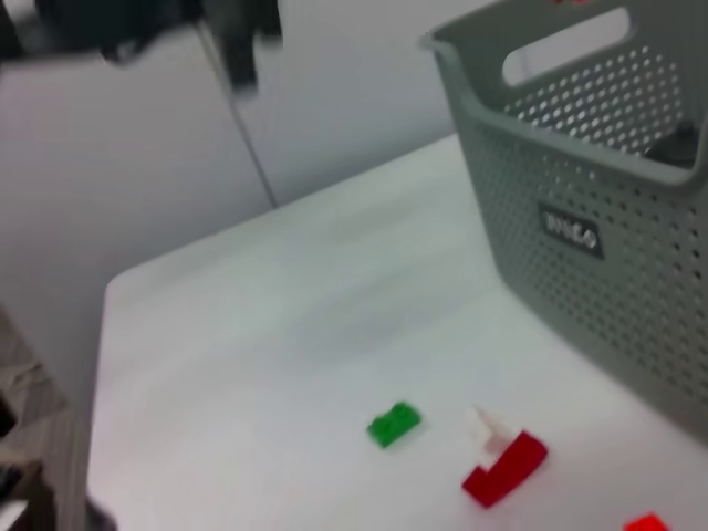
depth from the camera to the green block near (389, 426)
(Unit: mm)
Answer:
409 millimetres
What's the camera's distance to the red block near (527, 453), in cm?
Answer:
36 centimetres
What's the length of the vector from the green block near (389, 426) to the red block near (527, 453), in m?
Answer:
0.09 metres
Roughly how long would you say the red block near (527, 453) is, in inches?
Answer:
2 inches
